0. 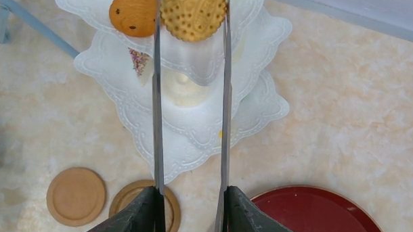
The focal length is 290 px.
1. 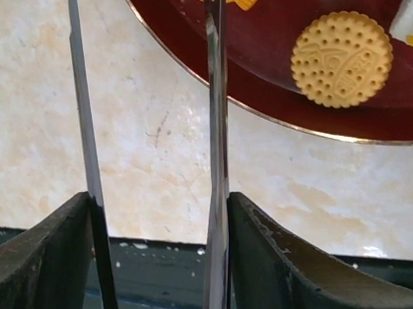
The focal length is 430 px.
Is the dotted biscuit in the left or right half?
Right

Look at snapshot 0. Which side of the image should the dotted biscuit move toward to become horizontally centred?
Right

